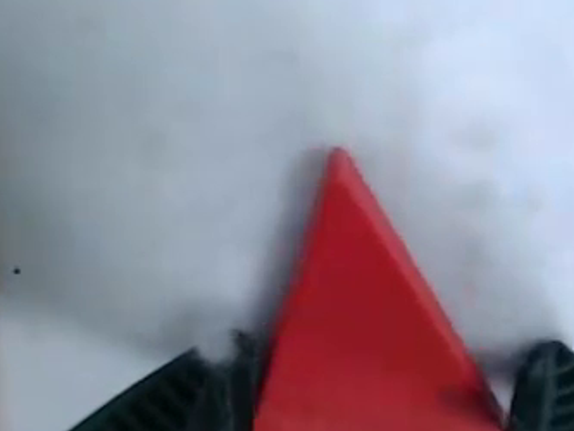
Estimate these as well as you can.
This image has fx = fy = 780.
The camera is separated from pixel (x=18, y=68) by 92 mm.
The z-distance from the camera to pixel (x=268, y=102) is 93 mm.
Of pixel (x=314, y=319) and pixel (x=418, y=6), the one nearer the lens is pixel (x=418, y=6).
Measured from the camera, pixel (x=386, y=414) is 115 mm away.
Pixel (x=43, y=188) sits 101 mm from the camera.
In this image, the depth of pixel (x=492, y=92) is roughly 90 mm.
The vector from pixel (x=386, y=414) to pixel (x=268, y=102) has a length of 52 mm.
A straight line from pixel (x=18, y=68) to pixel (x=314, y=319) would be 50 mm long.
